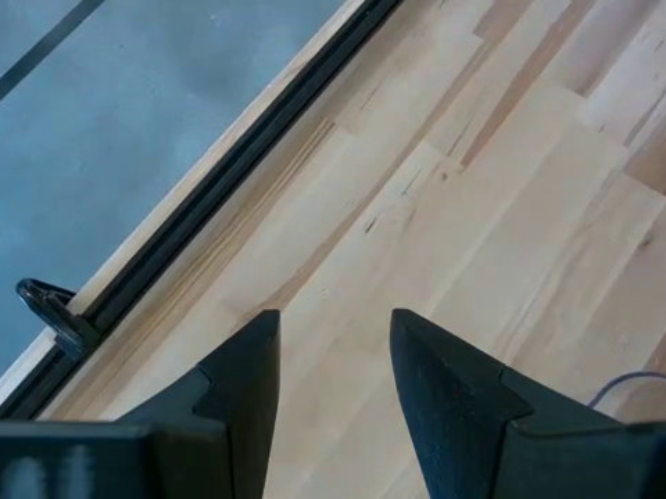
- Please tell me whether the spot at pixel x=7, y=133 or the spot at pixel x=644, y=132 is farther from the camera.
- the spot at pixel x=7, y=133
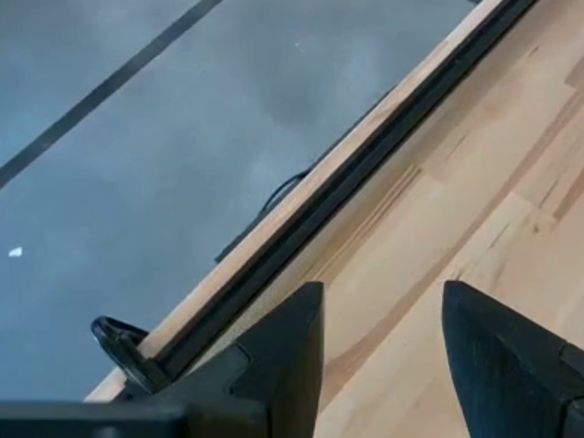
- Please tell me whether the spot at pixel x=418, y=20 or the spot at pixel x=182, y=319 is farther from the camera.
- the spot at pixel x=418, y=20
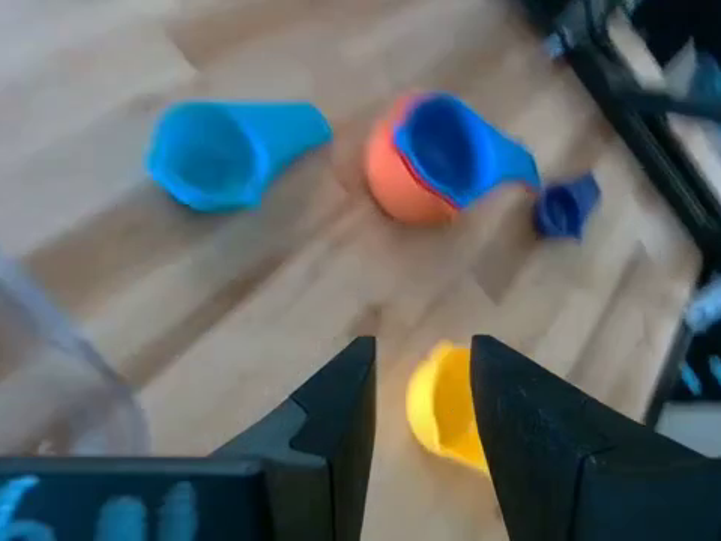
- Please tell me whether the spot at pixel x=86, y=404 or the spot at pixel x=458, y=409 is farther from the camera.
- the spot at pixel x=458, y=409
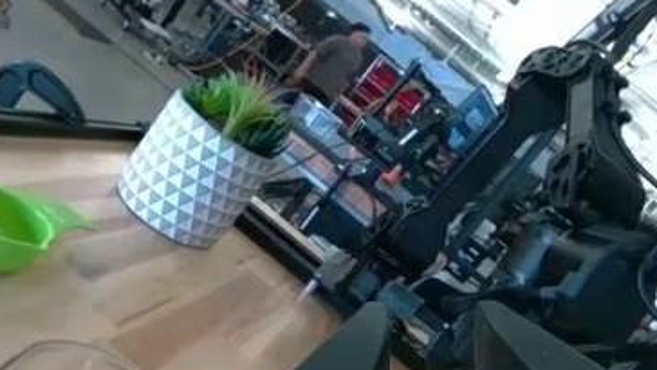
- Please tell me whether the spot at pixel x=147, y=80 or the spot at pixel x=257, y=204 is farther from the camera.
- the spot at pixel x=147, y=80
